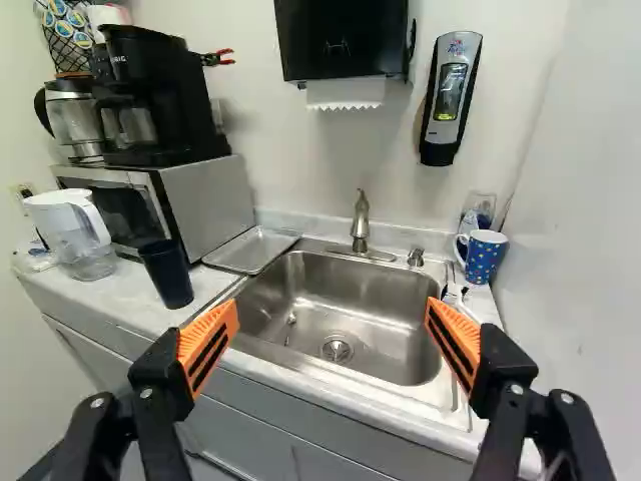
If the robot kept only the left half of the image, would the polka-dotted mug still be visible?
no

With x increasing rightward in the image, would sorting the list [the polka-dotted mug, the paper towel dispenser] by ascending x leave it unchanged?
no

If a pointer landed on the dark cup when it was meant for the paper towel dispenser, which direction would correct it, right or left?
right

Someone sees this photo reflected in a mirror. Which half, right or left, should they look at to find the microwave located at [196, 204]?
right

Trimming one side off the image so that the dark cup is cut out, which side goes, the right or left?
left

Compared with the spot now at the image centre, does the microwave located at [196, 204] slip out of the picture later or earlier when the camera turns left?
later

